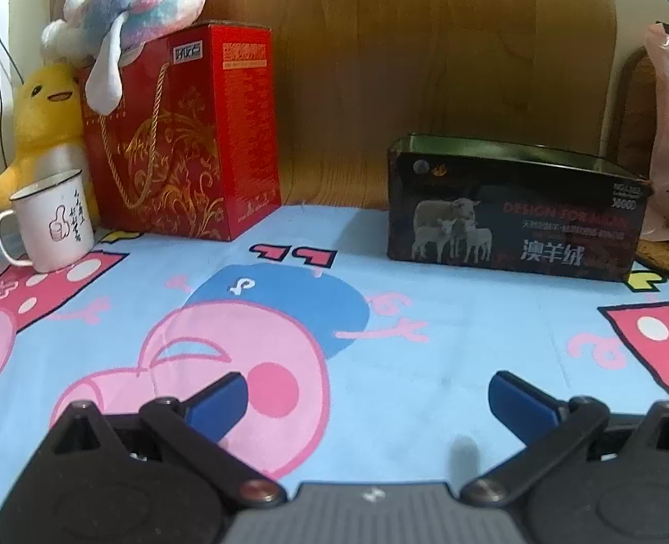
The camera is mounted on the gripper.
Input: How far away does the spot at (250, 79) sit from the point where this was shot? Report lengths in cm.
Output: About 32.1 cm
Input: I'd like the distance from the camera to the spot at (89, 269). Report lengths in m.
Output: About 0.315 m
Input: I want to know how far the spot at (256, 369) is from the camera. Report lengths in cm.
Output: About 19.6 cm
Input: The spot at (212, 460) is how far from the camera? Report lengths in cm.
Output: About 6.7 cm
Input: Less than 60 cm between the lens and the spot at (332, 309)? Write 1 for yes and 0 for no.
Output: 1
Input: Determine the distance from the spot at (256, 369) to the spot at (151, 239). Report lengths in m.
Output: About 0.241 m
